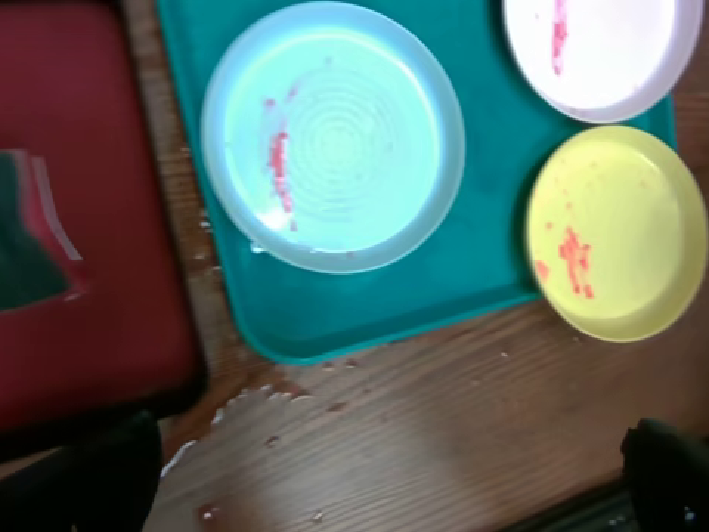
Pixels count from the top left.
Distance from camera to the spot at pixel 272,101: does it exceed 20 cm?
Yep
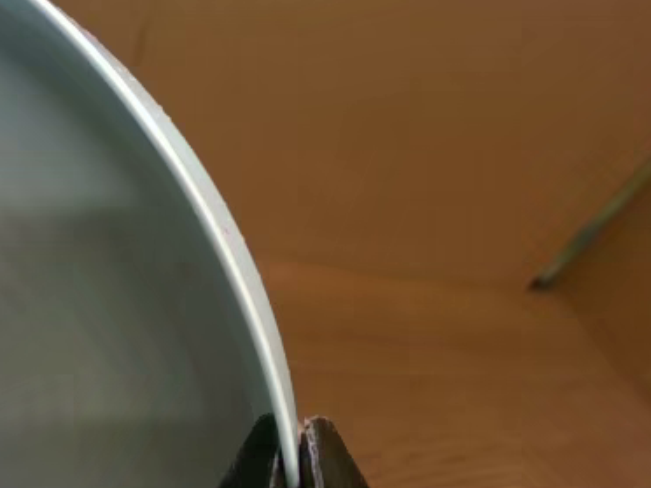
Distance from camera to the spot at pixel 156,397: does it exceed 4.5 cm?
Yep
